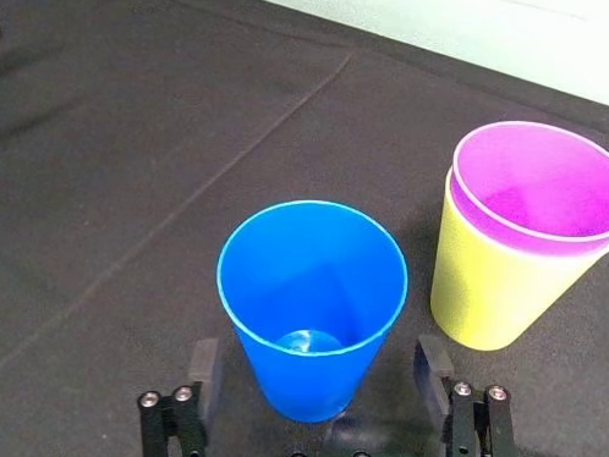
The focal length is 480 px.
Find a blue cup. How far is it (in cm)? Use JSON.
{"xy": [313, 306], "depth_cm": 22.3}
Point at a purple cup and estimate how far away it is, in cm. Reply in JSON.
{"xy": [546, 186], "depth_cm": 20.8}
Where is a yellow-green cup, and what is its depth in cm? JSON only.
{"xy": [499, 287], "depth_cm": 18.4}
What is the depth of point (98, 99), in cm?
38.0
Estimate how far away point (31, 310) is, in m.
0.246
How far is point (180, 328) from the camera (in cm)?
23.8
